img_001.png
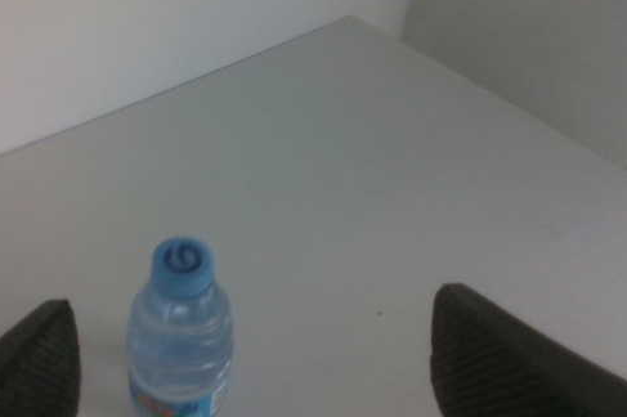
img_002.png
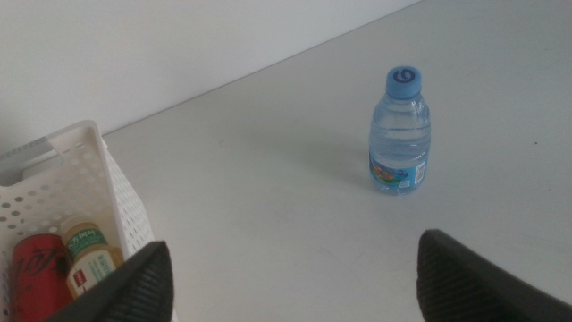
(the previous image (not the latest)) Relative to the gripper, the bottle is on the left.
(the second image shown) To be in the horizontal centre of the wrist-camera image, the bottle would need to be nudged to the left.
